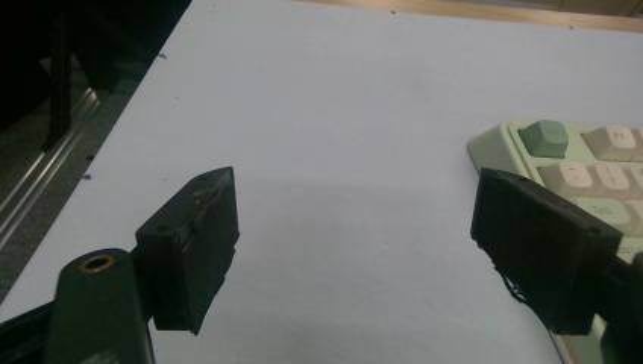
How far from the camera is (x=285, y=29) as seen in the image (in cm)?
29.6

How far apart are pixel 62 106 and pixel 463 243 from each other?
5.173 feet

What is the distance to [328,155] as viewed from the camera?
197mm

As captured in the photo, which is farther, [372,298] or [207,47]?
[207,47]

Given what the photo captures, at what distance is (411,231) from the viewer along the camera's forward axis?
0.166 meters

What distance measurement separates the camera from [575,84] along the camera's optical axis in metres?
0.280

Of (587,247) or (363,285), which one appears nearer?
(587,247)

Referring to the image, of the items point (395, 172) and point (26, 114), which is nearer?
point (395, 172)

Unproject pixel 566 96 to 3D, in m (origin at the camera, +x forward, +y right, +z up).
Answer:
(0.265, 0.201, 0.069)

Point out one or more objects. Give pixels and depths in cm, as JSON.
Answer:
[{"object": "keyboard", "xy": [577, 163], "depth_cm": 15.6}]

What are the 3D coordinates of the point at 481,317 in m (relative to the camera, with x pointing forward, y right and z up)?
(0.140, 0.070, -0.059)

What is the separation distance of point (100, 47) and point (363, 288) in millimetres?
1638

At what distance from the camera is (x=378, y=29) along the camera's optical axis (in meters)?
0.313

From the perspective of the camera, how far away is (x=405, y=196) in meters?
0.181

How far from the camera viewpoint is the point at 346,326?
0.435 feet

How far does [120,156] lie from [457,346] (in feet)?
0.626

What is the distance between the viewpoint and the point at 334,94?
23.7 cm

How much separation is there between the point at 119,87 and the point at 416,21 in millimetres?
1566
